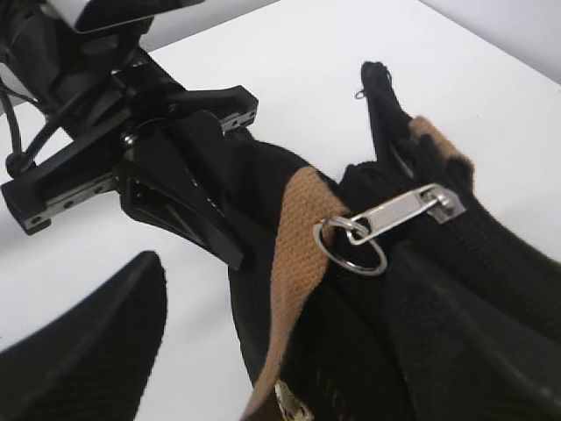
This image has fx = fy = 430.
<question>So if I just push forward from here, do I pass within 0.02 m of the tan strap at (294,238)?</question>
<answer>Yep</answer>
<question>Which way is the silver zipper at (399,213), left or right of the gripper jaws?</question>
<answer>right</answer>
<question>In image space from the wrist cam, does the gripper go up or down toward the silver zipper at (399,213)?</question>
<answer>up</answer>
<question>What is the depth value of the silver zipper at (399,213), in m?</question>
<answer>0.123</answer>
<question>Guess how far the tan strap at (294,238) is from the lens. In m, please.</question>
<answer>0.150</answer>
